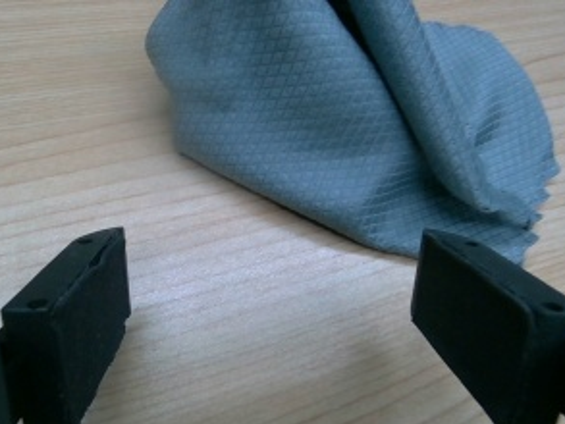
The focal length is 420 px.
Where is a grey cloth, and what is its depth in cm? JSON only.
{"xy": [359, 110], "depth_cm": 11.8}
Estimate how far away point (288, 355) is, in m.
0.107
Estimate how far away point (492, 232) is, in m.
0.128
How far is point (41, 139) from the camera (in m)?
0.138
